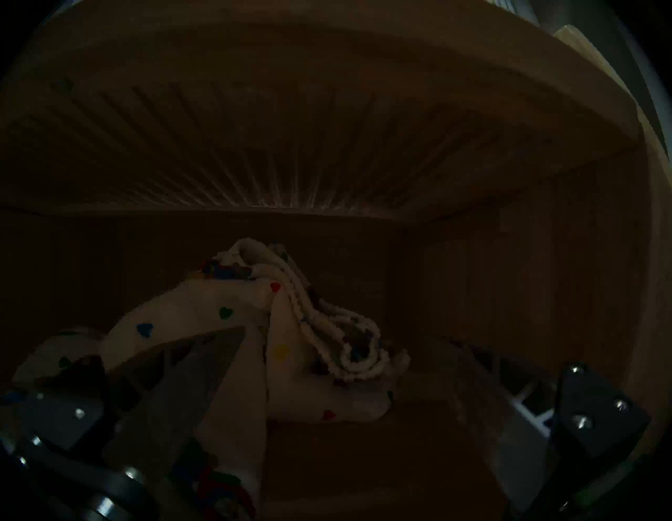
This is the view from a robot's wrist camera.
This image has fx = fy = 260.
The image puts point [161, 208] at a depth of 8in.
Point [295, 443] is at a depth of 5in.
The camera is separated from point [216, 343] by 3in.
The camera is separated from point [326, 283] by 14in.
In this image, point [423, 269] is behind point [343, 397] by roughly 4in.
